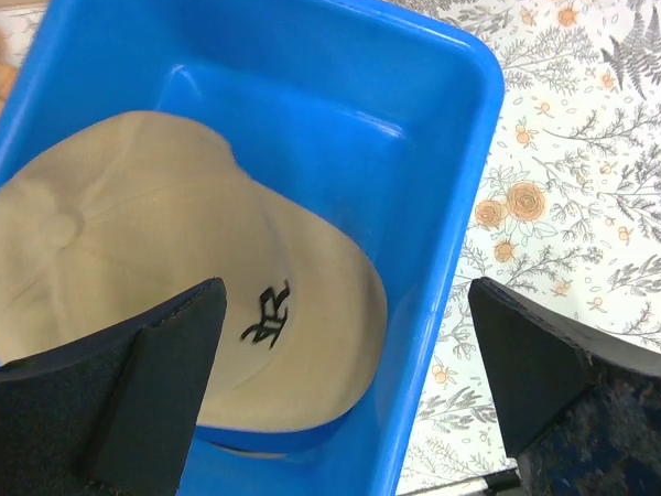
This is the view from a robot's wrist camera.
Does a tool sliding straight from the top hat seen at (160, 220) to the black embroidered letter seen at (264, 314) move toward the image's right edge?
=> yes
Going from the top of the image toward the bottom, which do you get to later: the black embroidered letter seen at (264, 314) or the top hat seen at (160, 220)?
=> the black embroidered letter
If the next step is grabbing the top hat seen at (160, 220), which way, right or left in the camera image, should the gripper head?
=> left
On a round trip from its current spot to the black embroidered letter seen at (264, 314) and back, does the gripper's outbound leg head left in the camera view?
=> yes
